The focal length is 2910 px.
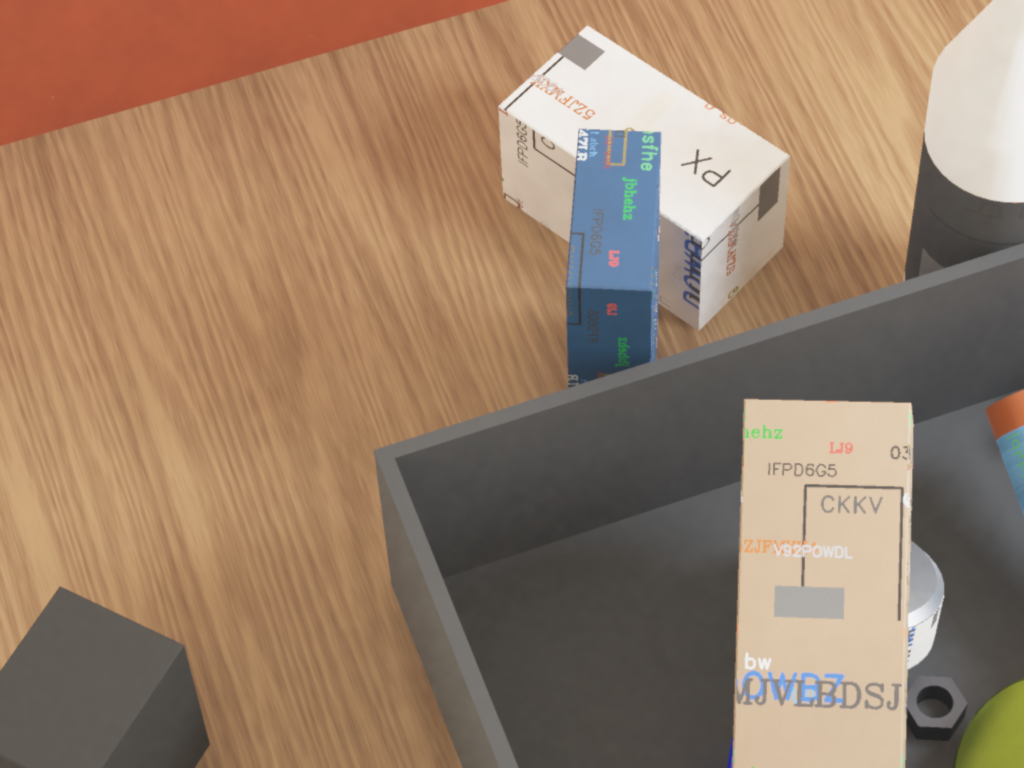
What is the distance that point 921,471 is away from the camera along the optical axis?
1.407 meters

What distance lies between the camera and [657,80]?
57.13 inches

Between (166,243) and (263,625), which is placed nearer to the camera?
(263,625)

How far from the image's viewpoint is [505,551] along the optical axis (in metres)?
1.382

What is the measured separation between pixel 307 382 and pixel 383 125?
16.6 centimetres

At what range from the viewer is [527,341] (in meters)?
1.459

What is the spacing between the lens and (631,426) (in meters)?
1.331

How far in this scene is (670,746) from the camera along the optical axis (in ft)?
4.362

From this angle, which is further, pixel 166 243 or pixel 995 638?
pixel 166 243

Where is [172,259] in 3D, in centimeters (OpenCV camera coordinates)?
(-17.4, -6.4, 149.4)

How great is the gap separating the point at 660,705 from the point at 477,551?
11.4 cm

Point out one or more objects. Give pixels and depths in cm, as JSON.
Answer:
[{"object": "nut", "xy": [940, 693], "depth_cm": 133.2}]

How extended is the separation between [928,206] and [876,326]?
0.210 feet

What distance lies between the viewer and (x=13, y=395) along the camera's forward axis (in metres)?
1.451

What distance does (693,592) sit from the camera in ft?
4.507

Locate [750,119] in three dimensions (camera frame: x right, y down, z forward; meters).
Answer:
(0.126, -0.139, 1.533)

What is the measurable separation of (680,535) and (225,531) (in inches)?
8.63

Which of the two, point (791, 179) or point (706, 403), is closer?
point (706, 403)
